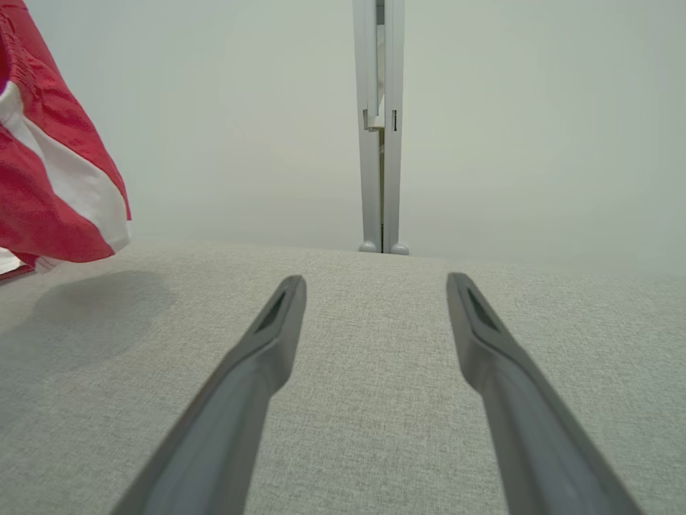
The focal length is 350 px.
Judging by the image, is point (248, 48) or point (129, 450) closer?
point (129, 450)

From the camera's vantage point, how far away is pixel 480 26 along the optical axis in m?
0.525

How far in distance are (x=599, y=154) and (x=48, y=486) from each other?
75.6cm

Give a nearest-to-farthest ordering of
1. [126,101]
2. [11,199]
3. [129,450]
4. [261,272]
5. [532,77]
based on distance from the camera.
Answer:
[129,450] → [11,199] → [261,272] → [532,77] → [126,101]

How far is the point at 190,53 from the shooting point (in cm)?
67.4

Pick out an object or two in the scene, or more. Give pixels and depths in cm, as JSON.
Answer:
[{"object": "grey post", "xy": [377, 144], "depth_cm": 65.9}]

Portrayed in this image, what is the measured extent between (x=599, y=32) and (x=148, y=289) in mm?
694

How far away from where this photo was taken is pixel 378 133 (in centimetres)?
65.1

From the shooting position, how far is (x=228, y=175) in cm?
77.7

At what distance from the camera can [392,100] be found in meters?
0.612

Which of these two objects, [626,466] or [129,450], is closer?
[626,466]

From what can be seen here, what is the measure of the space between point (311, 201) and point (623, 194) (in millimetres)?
578

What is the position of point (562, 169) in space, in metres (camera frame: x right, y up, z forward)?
(0.379, 0.152, 0.583)

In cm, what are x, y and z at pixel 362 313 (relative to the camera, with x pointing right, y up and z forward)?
(1.8, -5.1, 31.5)

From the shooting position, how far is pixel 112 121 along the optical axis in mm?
791

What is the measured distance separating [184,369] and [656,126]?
721mm

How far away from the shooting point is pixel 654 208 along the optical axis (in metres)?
0.567

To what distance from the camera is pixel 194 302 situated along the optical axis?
0.346 m
